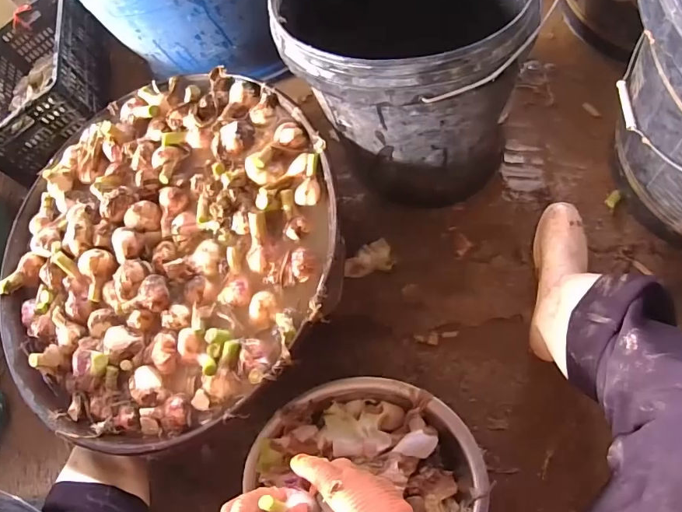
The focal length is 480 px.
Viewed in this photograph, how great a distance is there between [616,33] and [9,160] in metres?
1.357

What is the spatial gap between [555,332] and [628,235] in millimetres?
259

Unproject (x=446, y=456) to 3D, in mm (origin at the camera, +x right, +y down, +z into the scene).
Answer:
(145, 276, 613)

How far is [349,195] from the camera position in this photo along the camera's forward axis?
82.4cm

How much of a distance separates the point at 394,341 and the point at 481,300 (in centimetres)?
15.0

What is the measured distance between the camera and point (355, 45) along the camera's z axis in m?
0.665

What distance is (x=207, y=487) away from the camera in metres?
0.704

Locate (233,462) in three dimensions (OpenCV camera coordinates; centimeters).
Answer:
(-17.1, 33.0, 70.6)

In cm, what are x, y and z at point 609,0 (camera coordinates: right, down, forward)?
(47.5, -44.6, 66.5)

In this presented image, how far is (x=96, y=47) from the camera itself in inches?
42.74

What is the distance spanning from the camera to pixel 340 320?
75.0 cm

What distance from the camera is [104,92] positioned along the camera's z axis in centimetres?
106.7

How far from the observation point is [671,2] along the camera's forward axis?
0.368 m

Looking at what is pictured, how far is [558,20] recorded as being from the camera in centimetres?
84.5

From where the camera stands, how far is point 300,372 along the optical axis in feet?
2.436
